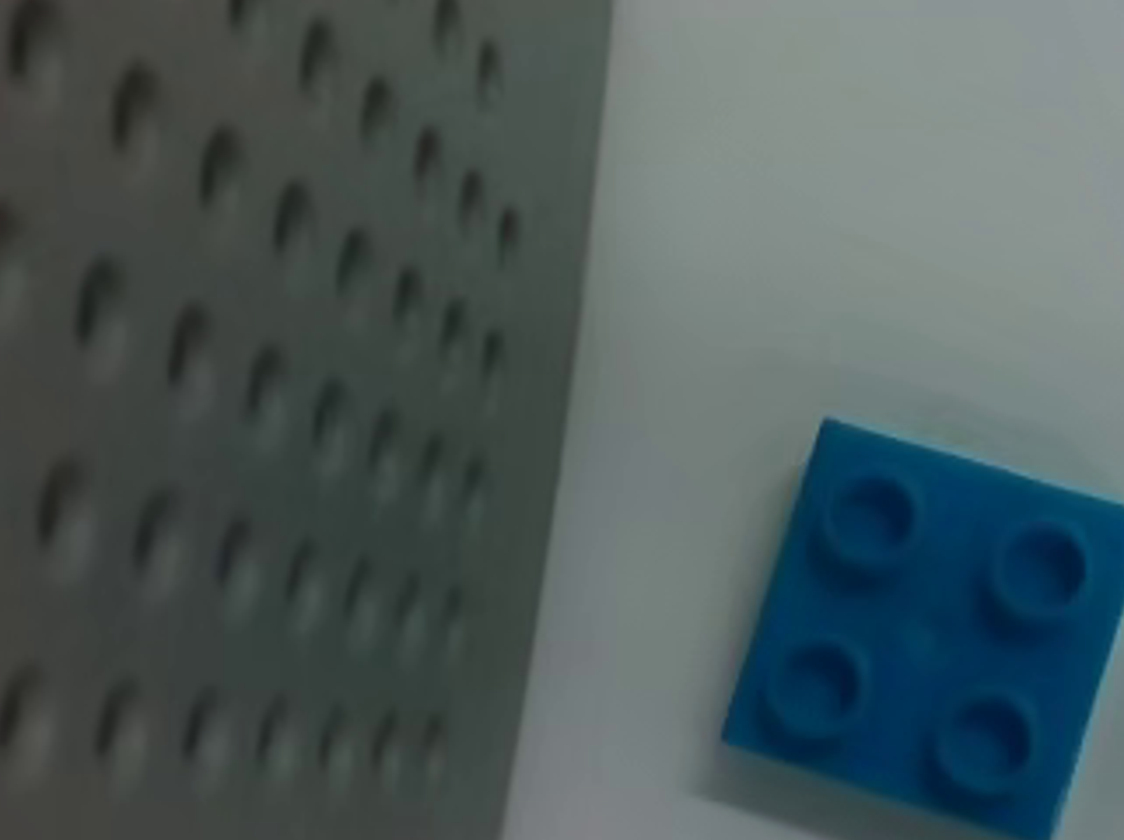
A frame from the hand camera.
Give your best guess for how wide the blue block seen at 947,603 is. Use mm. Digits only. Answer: 30
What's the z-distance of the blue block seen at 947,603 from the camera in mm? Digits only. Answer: 190
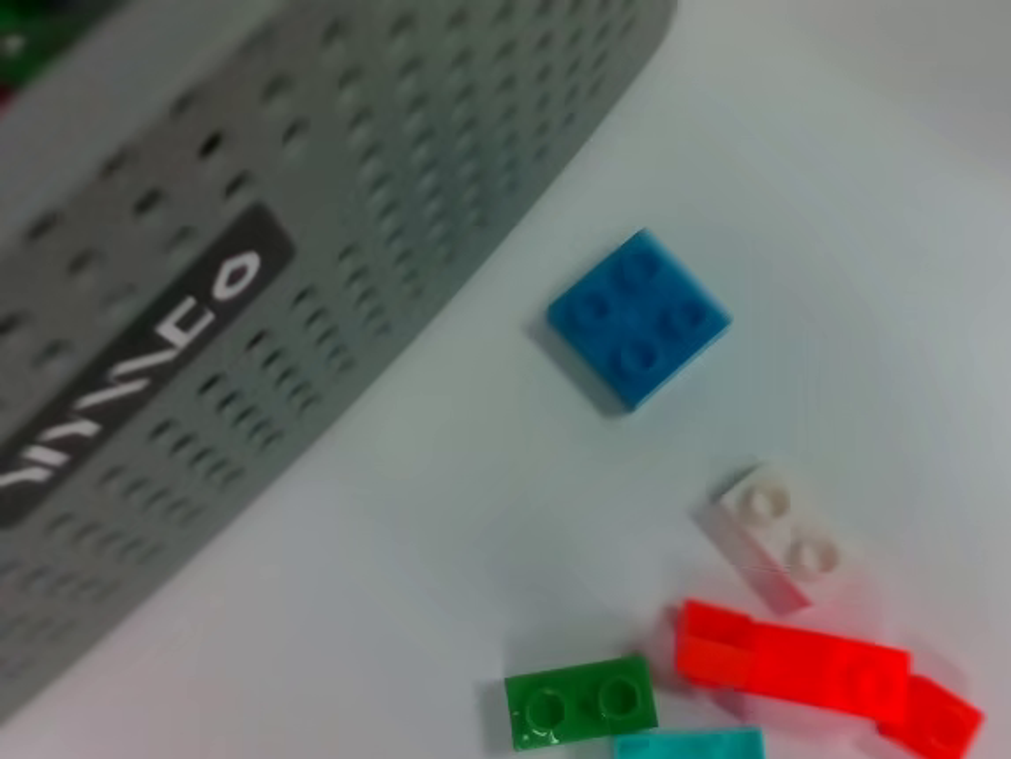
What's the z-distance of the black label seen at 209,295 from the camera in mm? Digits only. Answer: 147
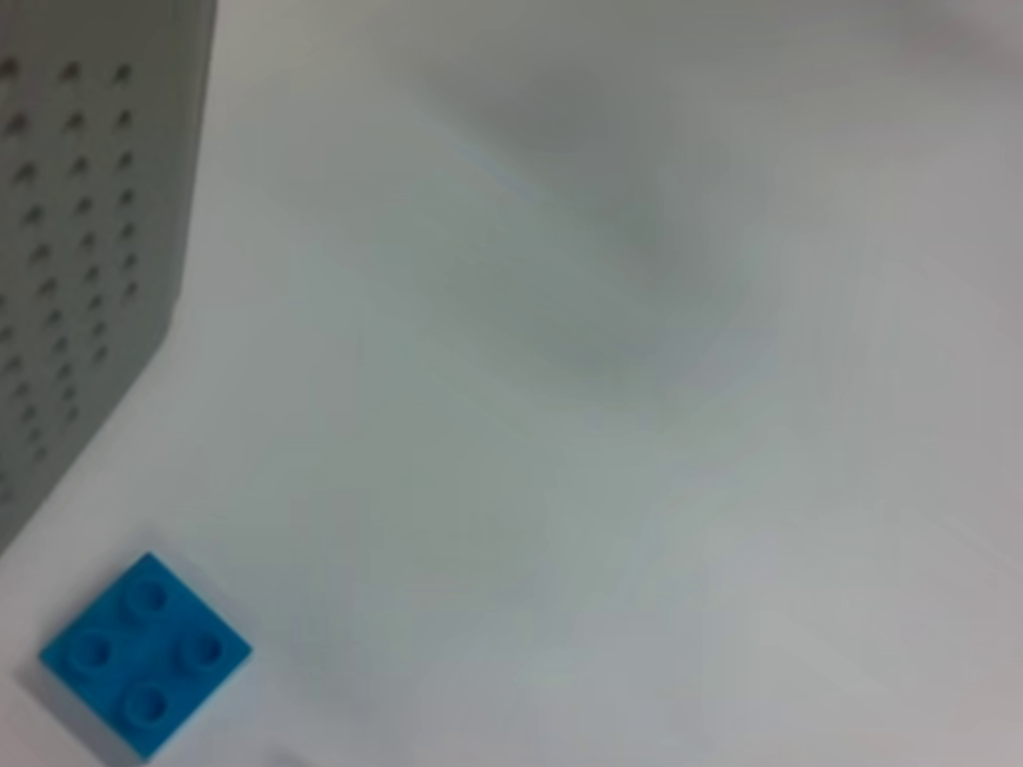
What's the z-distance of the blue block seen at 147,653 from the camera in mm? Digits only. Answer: 241
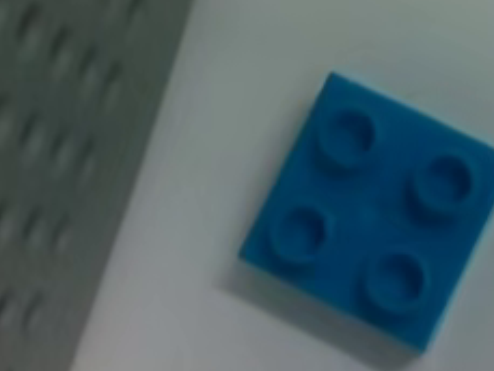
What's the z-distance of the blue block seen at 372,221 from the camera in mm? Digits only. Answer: 193
